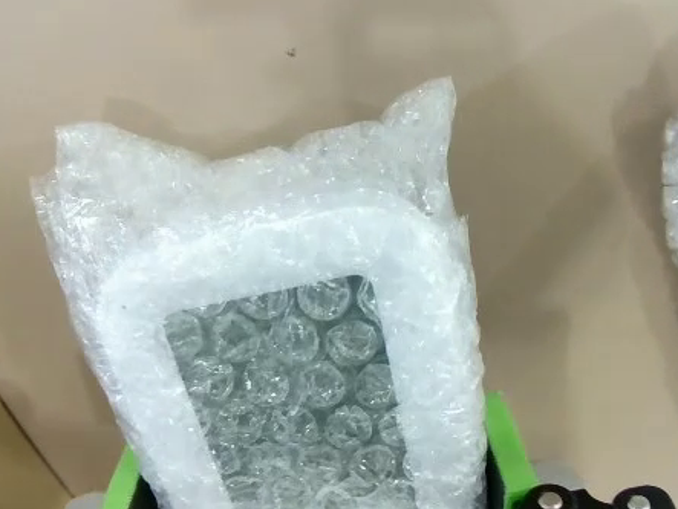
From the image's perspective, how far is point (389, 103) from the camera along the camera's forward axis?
141mm

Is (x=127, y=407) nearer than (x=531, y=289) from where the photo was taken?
Yes

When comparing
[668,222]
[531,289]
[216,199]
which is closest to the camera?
[216,199]

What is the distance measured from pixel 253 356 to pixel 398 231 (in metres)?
0.034

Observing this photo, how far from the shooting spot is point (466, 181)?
0.148 meters

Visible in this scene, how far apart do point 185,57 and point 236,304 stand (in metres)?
0.077

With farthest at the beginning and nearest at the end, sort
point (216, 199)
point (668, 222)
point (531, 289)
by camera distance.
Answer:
point (531, 289), point (668, 222), point (216, 199)

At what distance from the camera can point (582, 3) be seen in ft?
0.431

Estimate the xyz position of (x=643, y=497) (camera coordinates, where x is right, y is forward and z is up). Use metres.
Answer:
(0.060, 0.090, -0.047)

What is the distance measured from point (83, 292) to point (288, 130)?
2.77 inches

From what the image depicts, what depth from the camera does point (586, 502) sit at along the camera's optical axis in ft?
0.315

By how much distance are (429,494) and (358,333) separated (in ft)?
0.135

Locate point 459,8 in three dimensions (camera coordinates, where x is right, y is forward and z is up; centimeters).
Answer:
(3.2, 13.3, 6.4)

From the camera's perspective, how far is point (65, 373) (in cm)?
16.8

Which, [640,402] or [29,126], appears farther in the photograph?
[640,402]

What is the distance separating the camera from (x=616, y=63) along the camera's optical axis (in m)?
0.136

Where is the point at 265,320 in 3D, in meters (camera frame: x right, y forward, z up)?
(-0.013, 0.097, -0.012)

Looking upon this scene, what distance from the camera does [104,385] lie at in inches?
4.00

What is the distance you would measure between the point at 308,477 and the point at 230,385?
0.026 metres

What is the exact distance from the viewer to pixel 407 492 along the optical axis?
109 millimetres

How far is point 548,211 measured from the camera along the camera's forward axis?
5.91 inches

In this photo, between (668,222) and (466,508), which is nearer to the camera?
(466,508)
